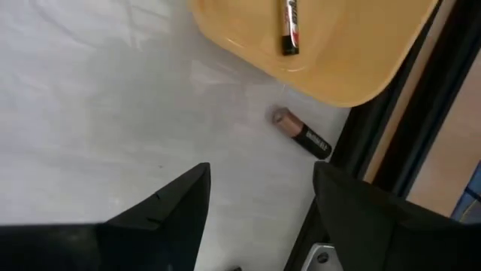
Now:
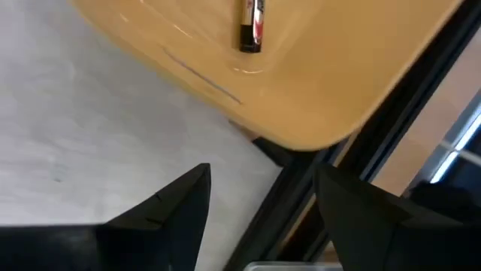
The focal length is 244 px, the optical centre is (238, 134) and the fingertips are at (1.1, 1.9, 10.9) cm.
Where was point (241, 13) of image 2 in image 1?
[281, 28]
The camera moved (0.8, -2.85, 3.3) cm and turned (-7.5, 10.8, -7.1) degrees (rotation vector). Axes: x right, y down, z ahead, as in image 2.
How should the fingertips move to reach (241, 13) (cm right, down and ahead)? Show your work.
Match in image 1: (281, 28)
Lens distortion: small
Without the rotation = (281, 28) rotated by (7.5, -10.8, 7.1) degrees = (251, -6)
Disparity in y = -6 − 13 = -19 px
Pixels from centre = -6 − 134 = -140 px
Depth = (focal length × move down − pixels from centre × move ahead) ÷ disparity = (244 × (-2.85) − (-140) × 3.3) ÷ (-19) = (-695.4 − (-462)) ÷ (-19) = -233.4 ÷ (-19) = 12.3 cm
Right of the camera = (x − centre x) × depth ÷ focal length = (241 − 238) × 12.3 ÷ 244 = 0.2 cm
Down from the camera = (y − centre y) × depth ÷ focal length = (13 − 134) × 12.3 ÷ 244 = -6.1 cm
Offset = (right, down, depth) − fingertips = (0.2, -6.1, 12.3) − (1.1, 1.9, 10.9) = (-0.9, -8.0, 1.4) cm
Would the fingertips close on that exact spot? no
